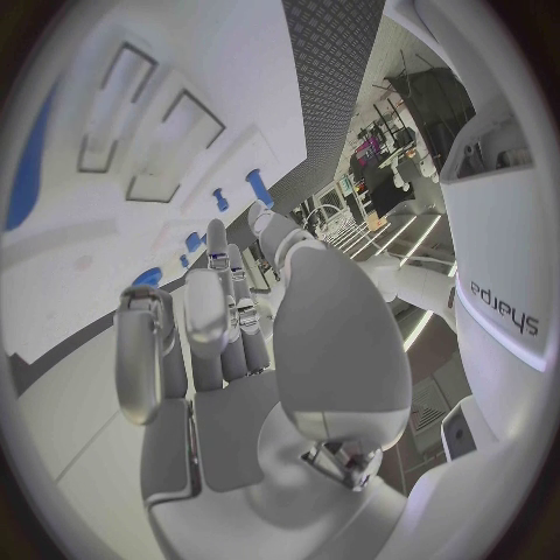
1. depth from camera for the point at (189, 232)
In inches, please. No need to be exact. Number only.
8
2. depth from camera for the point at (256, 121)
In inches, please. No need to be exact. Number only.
4
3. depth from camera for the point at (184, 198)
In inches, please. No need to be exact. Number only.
6
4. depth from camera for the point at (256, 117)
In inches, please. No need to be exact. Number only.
4
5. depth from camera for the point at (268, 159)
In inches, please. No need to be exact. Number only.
7
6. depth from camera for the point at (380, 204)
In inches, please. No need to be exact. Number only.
90
